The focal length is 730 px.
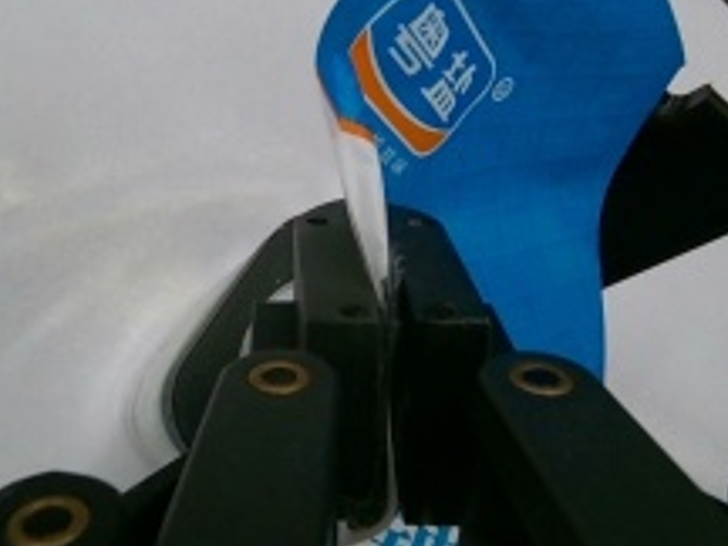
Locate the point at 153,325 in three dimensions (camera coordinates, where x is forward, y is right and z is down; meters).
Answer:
(0.249, -0.074, 0.018)

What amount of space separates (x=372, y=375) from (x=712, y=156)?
102mm

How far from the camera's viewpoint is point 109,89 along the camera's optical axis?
262 millimetres

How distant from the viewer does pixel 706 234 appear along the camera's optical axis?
0.540 feet

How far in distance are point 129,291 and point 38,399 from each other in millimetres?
47

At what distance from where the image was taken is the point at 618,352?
335mm

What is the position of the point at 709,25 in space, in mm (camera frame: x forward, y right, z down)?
(419, 189, -137)

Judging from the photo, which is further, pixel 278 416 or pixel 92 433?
pixel 92 433

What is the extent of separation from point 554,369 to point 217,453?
37 mm

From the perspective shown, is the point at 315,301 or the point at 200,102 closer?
the point at 315,301

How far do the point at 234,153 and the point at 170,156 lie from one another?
0.025 meters

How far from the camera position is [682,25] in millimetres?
410

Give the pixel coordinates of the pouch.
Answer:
(493,69)

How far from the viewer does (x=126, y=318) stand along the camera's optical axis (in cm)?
24.5

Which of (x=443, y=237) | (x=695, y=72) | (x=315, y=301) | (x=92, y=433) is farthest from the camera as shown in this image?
(x=695, y=72)

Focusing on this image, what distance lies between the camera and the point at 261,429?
0.068m

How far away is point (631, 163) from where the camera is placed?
0.160 m

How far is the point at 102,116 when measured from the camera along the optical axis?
0.259 meters
